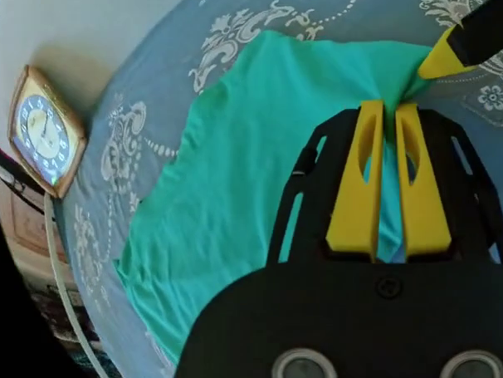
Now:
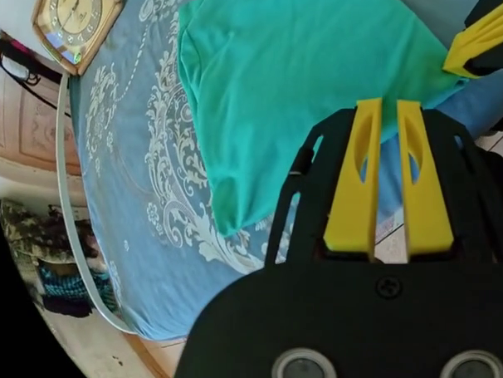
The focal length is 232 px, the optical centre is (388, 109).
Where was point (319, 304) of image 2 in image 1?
on the gripper
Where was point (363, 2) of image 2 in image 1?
hidden
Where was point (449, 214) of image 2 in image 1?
on the gripper
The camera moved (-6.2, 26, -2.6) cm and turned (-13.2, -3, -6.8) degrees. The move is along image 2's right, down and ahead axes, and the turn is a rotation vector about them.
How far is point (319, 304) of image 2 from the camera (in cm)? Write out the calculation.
Match in image 1: it moves with the camera, so can't triangulate
Depth by eye ≈ 4.2 cm
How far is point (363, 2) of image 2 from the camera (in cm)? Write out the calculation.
Match in image 1: hidden, so can't triangulate
Depth by eye ≈ 25.4 cm
